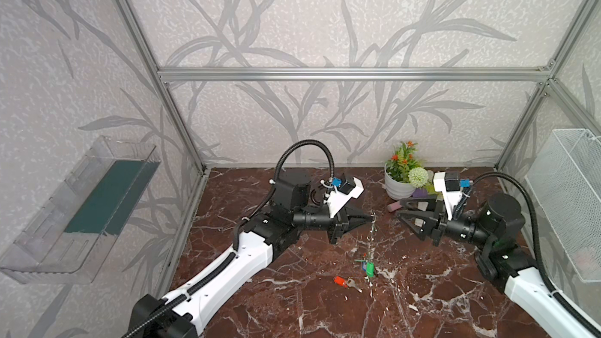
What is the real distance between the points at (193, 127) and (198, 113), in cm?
6.1
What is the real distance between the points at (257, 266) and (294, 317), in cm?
38.7
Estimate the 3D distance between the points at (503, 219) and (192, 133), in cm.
105.1
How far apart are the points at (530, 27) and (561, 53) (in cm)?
12.3
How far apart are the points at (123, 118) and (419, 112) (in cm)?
90.7
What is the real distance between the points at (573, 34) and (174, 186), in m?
1.312
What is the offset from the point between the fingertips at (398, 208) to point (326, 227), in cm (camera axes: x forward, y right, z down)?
-1.7, -15.6, 3.9
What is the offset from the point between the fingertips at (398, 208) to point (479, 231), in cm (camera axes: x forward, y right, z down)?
-6.3, 14.8, 4.3
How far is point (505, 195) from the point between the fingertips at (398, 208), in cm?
20.7
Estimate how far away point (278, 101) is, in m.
1.071
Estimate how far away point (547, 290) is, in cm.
51.4
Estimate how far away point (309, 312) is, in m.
0.876
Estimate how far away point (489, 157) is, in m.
1.271
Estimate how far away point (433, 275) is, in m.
0.949
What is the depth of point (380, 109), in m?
1.103
